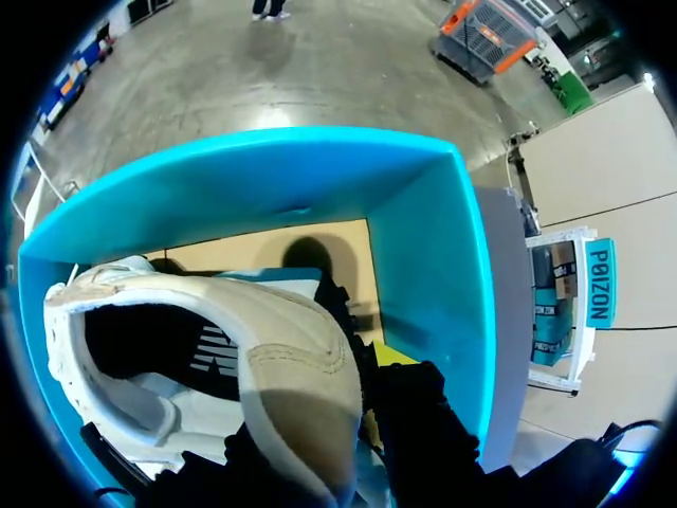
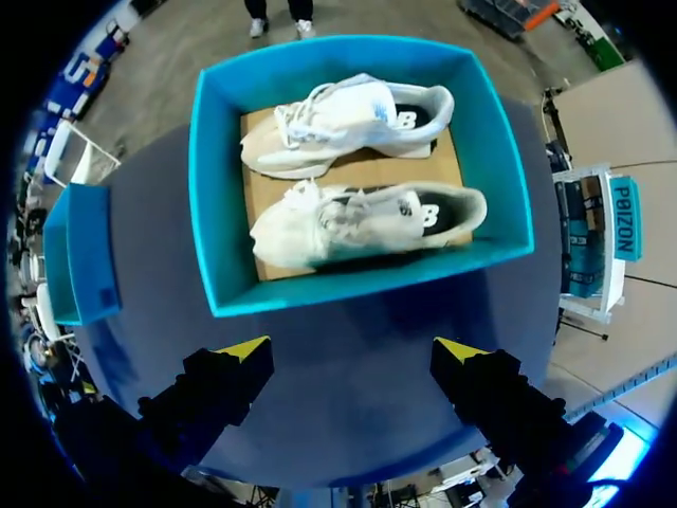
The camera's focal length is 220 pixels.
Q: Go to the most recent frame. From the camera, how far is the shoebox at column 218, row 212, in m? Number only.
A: 0.217
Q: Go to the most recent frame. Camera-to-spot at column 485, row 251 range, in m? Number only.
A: 0.235
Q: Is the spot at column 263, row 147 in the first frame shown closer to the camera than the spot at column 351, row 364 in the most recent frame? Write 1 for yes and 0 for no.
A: 1
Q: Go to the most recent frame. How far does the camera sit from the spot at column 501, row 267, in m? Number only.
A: 0.356
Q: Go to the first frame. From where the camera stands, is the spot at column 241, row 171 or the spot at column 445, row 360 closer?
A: spot at column 241, row 171
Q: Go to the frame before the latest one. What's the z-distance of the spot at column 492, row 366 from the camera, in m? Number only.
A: 0.094
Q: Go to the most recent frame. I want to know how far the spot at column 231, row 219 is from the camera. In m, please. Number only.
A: 0.250
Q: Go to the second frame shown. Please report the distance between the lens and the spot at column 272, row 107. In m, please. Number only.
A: 0.288
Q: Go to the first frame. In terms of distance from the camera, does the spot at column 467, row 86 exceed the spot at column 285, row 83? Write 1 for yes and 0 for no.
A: 1
